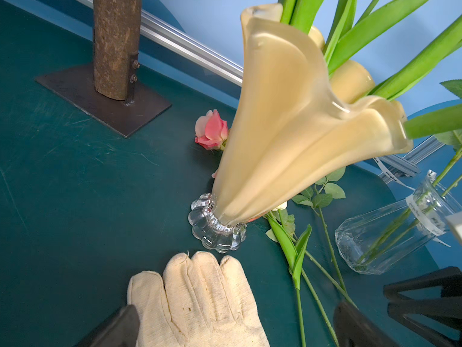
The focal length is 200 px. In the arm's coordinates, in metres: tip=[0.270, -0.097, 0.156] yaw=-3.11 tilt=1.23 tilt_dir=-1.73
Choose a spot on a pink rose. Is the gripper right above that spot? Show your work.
Pink rose: pixel (211, 130)
Where the gripper would land: (170, 338)
Gap right in the picture ≈ 0.003 m
Gap up in the picture ≈ 0.269 m
Picture right, in the arm's axes = (cos(yaw), sin(yaw)) = (cos(-3.11), sin(-3.11)) = (-1.000, -0.032)
Picture up, in the arm's axes = (-sin(yaw), cos(yaw)) = (0.032, -1.000)
Move = gap right × picture right + gap up × picture up = 0.003 × (-1.000, -0.032) + 0.269 × (0.032, -1.000) = (0.006, -0.269) m
Target = tip + move = (0.270, -0.097) + (0.006, -0.269) = (0.276, -0.366) m
Length of the move = √(0.006² + (-0.269)²) = 0.269 m
Lined up (within 0.02 m)? 0.269 ≥ 0.02, so no
